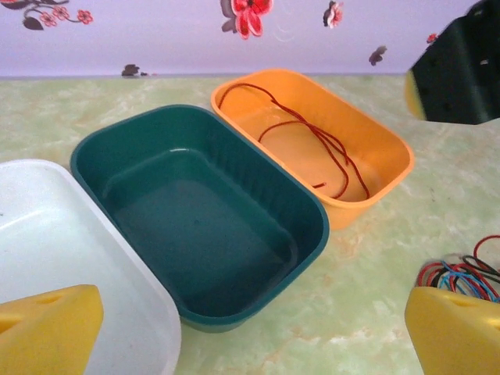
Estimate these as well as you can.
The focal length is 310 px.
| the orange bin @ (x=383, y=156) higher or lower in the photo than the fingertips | higher |
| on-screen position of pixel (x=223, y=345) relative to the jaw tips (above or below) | below |
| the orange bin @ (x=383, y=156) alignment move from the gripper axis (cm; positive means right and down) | [17, 9] |
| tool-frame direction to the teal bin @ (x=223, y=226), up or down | down |
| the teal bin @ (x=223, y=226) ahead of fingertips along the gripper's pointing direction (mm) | 201 |
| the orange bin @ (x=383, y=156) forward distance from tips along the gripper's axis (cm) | 30 |
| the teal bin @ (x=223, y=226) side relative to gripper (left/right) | left |
